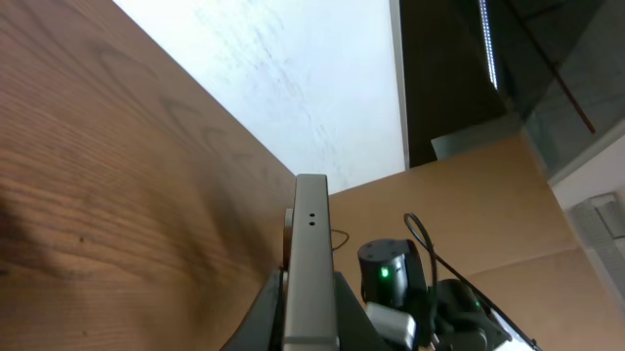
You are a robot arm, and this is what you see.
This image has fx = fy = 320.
From the camera, how far is the spot at pixel 90,293?
approximately 10.5 inches
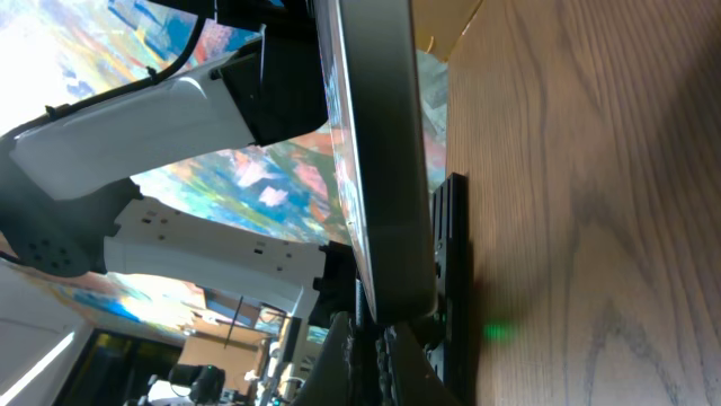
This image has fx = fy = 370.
From the camera, how far is the spot at pixel 82,45?
approximately 34.6 inches
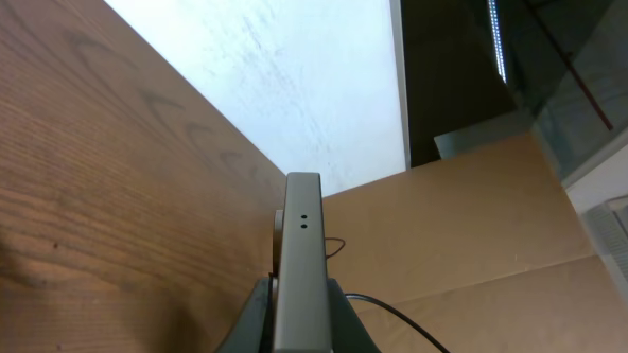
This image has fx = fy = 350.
From the camera, how far is the spot at pixel 276,96?
approximately 27.0 inches
